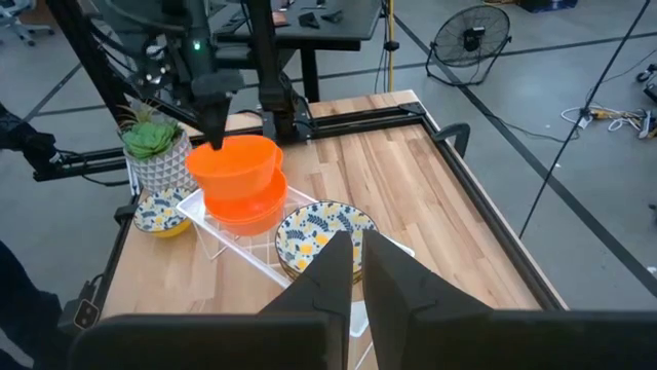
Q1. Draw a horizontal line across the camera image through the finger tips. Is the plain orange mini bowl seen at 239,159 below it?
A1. no

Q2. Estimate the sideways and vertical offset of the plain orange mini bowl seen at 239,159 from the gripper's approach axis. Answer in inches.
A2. 5.2 inches to the left, 2.9 inches down

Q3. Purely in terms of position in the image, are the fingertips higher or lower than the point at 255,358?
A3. higher

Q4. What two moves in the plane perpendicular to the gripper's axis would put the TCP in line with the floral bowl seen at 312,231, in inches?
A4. 1.1 inches to the left, 5.9 inches down

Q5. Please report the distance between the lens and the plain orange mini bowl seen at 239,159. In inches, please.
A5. 18.7 inches

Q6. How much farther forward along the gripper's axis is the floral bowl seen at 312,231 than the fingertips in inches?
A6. 11.4 inches

